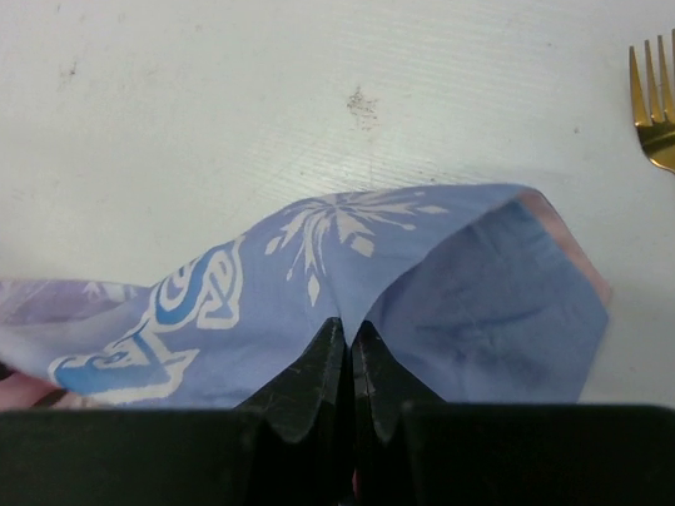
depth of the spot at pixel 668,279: 21.5 cm.
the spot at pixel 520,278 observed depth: 21.2 cm.
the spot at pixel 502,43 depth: 23.9 cm.
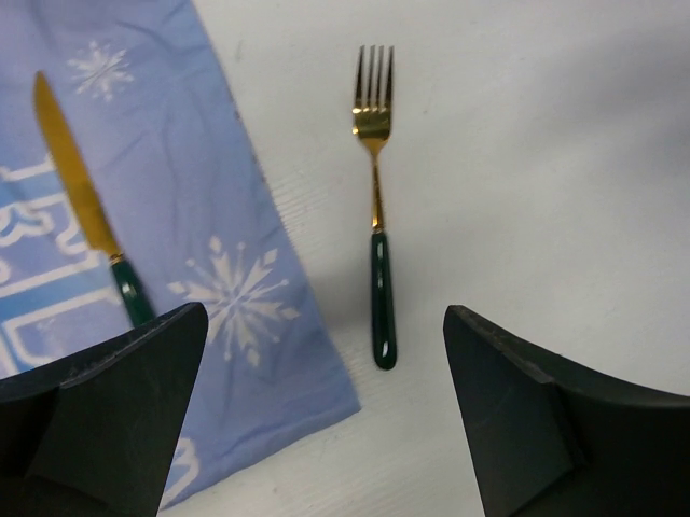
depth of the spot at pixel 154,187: 24.0 cm.
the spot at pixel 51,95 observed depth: 23.3 cm.
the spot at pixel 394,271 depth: 26.1 cm.
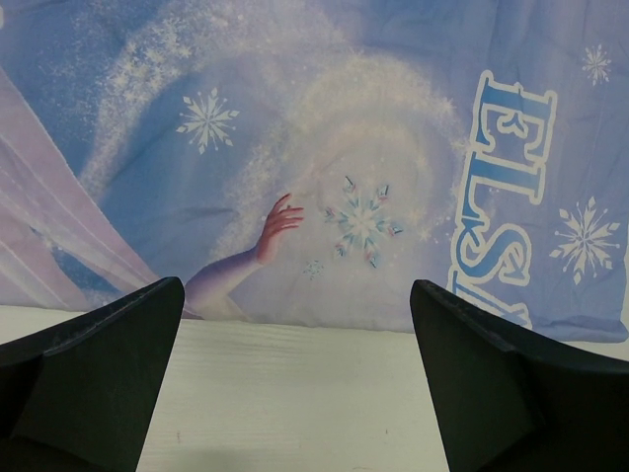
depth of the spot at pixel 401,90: 29.5 cm.
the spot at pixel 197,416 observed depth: 28.3 cm.
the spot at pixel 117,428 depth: 9.9 cm.
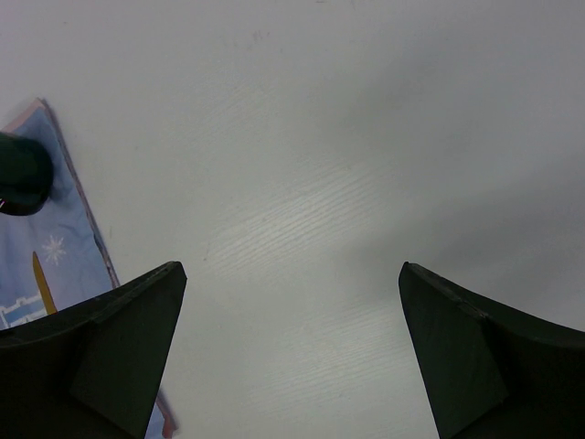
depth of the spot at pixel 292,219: 33.3 cm.
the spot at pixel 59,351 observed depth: 7.2 cm.
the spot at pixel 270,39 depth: 33.8 cm.
